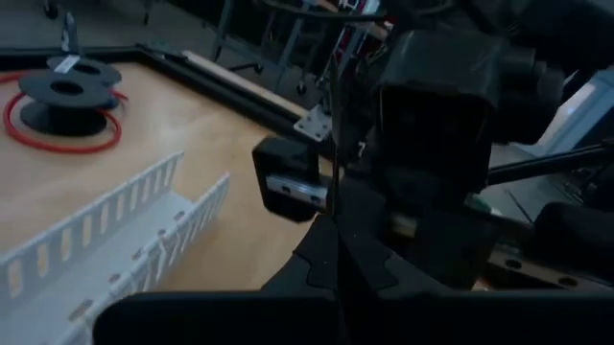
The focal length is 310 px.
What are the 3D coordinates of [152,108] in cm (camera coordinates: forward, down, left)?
(39.2, -8.4, 19.9)

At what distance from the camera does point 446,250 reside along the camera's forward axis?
5.53 inches

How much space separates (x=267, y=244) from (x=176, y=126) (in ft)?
0.666

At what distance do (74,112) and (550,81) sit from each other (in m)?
0.349

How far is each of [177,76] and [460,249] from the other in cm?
49.0

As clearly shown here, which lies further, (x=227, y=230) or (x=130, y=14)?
(x=130, y=14)

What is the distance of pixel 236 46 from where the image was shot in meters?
2.757

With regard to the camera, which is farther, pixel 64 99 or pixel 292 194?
pixel 64 99

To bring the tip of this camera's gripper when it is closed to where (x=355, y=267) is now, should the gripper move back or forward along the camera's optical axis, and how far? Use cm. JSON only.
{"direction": "back", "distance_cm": 3.5}

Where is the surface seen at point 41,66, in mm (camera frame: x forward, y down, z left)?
(358, -126, 311)

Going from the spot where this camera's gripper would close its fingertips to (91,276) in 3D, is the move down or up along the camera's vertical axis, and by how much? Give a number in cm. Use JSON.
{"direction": "down", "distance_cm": 4.4}

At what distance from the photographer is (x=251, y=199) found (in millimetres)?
324

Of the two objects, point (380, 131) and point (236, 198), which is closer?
point (380, 131)

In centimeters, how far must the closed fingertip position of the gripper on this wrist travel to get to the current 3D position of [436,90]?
6.1

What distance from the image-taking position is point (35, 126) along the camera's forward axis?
0.891ft

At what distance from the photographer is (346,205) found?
150mm

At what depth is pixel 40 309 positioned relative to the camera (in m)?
0.165

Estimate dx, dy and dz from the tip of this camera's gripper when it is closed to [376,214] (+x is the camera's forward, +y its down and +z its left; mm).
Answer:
(37, -1, -22)

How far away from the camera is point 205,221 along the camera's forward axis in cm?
25.8

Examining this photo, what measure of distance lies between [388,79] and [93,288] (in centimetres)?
20.2

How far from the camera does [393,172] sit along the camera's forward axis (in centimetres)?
15.9

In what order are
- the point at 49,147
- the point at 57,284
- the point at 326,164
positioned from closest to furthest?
the point at 57,284 < the point at 49,147 < the point at 326,164

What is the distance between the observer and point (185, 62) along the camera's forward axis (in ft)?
1.742

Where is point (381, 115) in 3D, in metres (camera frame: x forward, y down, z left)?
(0.135, -0.026, -0.031)

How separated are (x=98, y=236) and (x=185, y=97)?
305mm

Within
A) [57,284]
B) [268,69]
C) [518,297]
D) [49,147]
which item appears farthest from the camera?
[268,69]
